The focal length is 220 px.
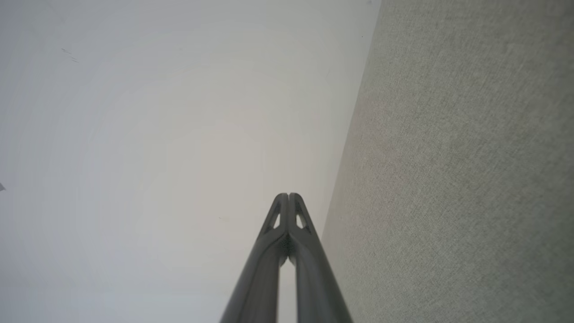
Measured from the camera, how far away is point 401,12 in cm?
23.8

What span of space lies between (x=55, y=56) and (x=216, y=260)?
687 millimetres

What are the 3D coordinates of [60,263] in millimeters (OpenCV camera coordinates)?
(-717, 328, 669)

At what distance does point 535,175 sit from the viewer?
0.345 ft

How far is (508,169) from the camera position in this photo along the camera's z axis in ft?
0.387

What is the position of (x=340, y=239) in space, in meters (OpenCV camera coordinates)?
(0.093, 0.140, 0.392)

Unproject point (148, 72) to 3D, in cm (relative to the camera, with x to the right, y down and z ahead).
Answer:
(-30.7, -19.3, 48.8)

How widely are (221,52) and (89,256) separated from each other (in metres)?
0.744

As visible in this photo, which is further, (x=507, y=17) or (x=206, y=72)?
(x=206, y=72)

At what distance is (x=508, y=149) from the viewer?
0.388 feet

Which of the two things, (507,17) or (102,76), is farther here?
(102,76)

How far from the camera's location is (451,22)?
161 millimetres

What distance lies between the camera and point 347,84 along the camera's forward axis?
1.798 ft

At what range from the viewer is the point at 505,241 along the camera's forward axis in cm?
11.9

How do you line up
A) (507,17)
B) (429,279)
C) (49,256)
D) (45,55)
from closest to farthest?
1. (507,17)
2. (429,279)
3. (45,55)
4. (49,256)

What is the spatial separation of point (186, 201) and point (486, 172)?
66.3 centimetres

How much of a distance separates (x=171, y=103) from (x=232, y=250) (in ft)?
1.621

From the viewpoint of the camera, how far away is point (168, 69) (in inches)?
19.34

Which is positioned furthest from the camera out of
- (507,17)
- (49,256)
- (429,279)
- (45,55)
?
(49,256)

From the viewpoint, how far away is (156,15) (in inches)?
17.57

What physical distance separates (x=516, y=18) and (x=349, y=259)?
324 millimetres

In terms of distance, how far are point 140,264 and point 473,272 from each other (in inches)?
34.70

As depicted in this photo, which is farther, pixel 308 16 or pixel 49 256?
pixel 49 256
